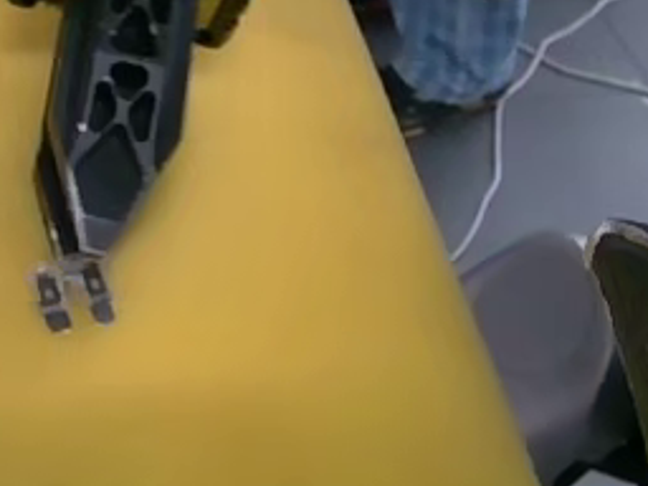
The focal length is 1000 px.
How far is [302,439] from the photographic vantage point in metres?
0.200

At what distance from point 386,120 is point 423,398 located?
0.088 meters

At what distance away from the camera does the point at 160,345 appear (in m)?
0.208

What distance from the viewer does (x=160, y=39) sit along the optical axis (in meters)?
0.213

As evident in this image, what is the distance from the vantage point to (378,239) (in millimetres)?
240

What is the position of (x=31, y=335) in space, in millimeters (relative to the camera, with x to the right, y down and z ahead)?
(-61, 19, 205)

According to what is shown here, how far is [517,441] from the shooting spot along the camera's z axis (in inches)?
8.19

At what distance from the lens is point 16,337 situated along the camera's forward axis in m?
0.205

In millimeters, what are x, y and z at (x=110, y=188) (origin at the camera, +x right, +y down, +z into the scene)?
(-45, -11, 206)

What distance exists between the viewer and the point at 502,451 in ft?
0.674

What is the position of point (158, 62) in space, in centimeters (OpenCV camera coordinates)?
(-3.5, -3.9, 21.1)

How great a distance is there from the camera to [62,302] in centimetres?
21.1

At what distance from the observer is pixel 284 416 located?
0.202 meters
